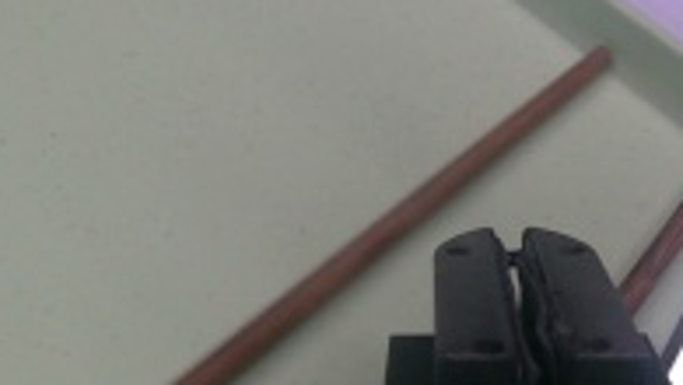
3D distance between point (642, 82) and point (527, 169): 0.031 m.
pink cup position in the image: Not in view.
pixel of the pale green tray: (57, 89)
